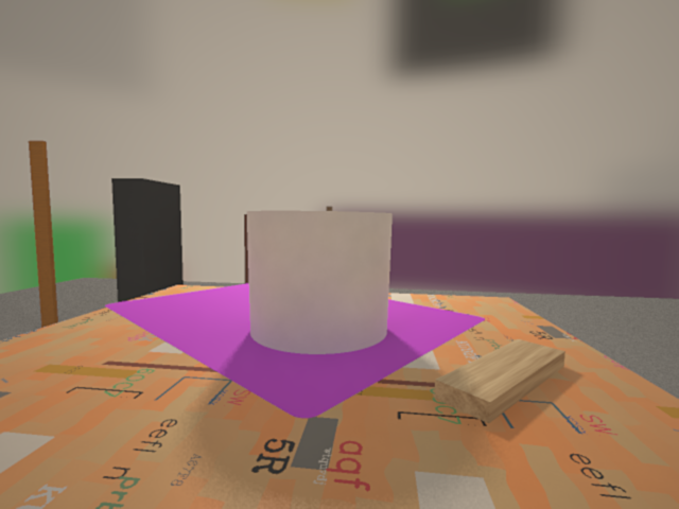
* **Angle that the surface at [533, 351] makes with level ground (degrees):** 0
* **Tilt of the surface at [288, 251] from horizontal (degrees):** 89
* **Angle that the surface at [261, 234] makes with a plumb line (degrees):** 1
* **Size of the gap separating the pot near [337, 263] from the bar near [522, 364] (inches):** 3.4
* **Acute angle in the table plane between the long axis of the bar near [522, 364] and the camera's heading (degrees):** 50
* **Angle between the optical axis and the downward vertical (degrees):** 84
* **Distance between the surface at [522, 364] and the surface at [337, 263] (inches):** 5.8
